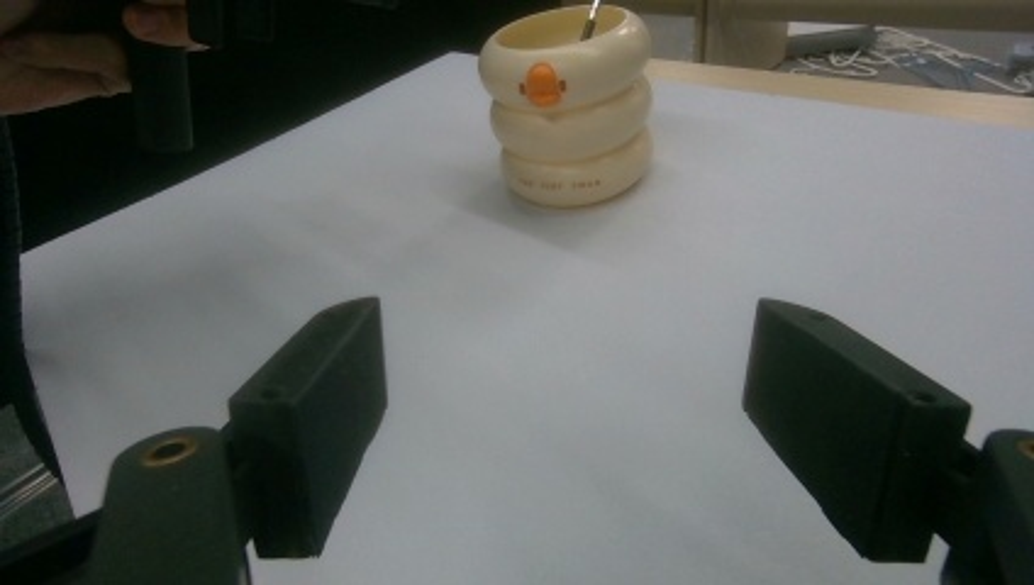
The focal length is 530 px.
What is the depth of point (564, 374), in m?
0.242
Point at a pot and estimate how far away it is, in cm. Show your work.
Position in the image: (569, 103)
Opposite edges: (490, 118), (649, 95)
Span in pixels = sqrt((649 - 490)^2 + (118 - 95)^2) = 161 px
Actual span ≈ 9.6 cm
Distance from the camera = focal length * actual span / span in pixels = 530 * 9.6 / 161 = 31.6 cm
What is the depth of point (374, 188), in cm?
40.9
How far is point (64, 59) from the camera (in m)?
0.231
